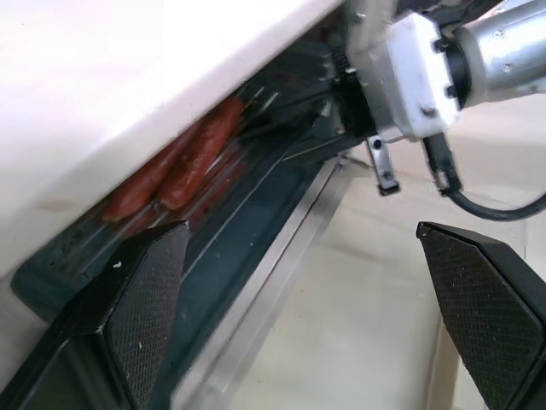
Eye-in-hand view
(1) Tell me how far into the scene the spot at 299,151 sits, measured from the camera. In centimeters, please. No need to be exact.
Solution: 22 centimeters
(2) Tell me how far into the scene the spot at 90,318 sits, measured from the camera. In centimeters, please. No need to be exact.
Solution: 6 centimeters
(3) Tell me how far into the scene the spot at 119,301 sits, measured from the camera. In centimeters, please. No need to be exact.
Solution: 6 centimeters
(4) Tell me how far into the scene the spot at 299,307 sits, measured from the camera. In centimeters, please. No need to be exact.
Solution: 23 centimeters
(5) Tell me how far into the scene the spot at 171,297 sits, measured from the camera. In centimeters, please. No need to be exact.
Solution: 8 centimeters
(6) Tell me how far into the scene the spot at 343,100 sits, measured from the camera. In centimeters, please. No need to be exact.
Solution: 20 centimeters
